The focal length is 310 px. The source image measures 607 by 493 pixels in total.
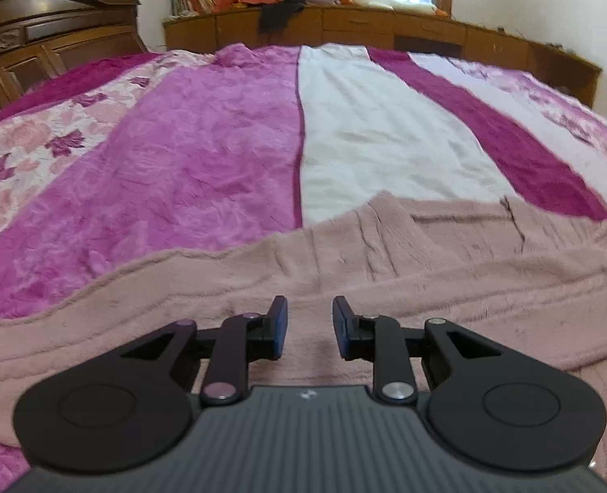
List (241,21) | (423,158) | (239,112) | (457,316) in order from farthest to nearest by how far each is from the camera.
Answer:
1. (241,21)
2. (239,112)
3. (423,158)
4. (457,316)

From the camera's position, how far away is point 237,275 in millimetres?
226

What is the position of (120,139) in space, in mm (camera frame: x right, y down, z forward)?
(-283, -161, 387)

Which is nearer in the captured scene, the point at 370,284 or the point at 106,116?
the point at 370,284

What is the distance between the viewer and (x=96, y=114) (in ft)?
1.652

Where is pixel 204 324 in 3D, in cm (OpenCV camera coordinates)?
(-6.3, 5.0, 18.3)

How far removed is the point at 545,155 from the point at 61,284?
0.683 metres

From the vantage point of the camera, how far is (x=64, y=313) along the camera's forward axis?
0.179 meters

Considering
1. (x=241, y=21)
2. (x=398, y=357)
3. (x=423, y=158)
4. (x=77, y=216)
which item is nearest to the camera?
(x=398, y=357)

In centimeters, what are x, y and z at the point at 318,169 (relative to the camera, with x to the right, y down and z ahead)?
(1.7, -8.8, 33.9)

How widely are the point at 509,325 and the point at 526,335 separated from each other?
0.052ft

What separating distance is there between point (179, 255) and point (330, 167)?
0.200m

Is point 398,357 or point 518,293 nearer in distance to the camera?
point 398,357

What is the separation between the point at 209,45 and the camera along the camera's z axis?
68.48 inches

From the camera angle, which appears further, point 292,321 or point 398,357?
point 292,321

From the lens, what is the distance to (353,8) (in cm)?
161.7

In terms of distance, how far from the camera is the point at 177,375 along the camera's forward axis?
68mm

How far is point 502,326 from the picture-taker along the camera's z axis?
0.176 meters

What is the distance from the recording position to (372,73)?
742mm

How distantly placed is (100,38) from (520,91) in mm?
1707

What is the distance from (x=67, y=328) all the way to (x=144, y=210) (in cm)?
13.5

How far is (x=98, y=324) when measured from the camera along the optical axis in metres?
0.172

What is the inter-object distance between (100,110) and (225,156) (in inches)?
16.70
